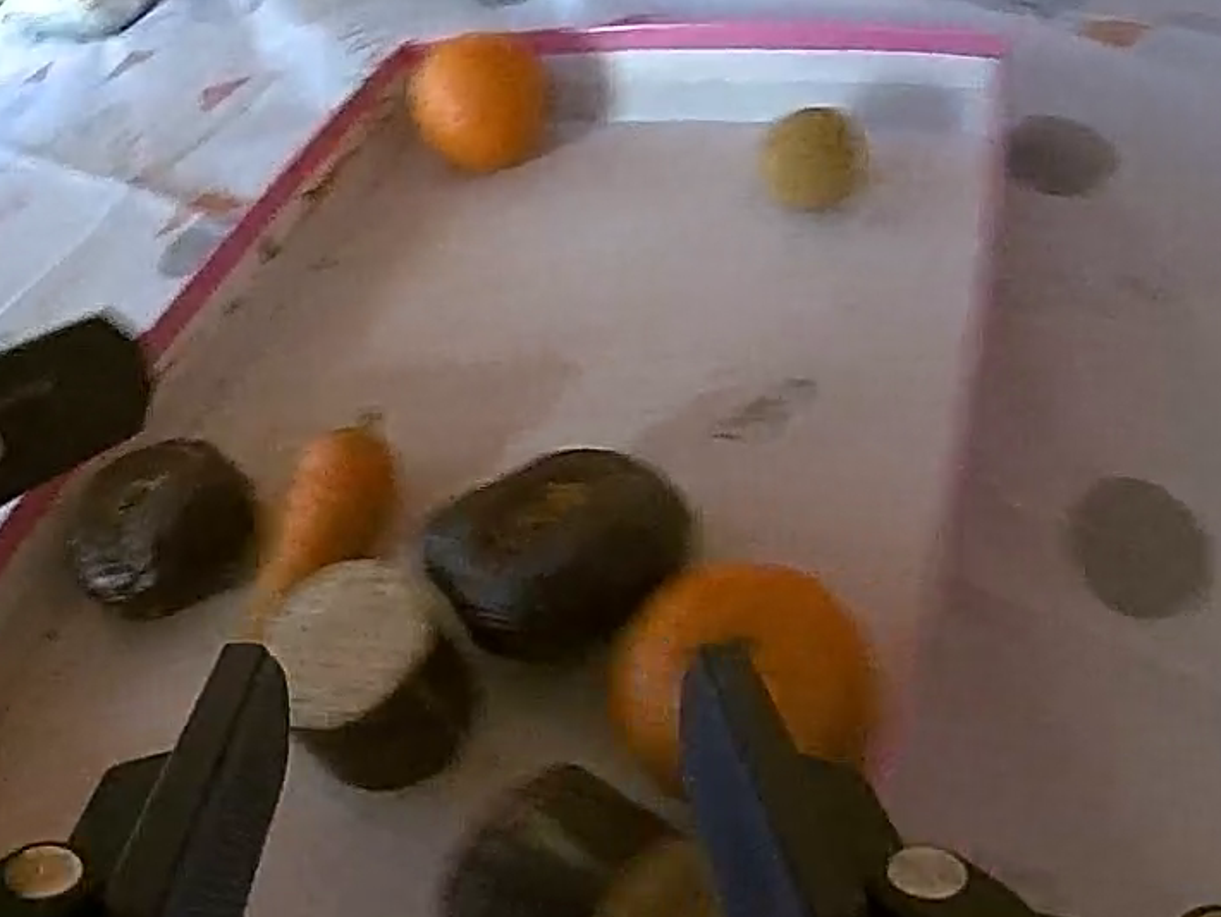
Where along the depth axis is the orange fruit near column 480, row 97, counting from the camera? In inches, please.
About 11 in from the camera.

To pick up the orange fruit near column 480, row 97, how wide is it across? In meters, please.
Maybe 0.04 m.

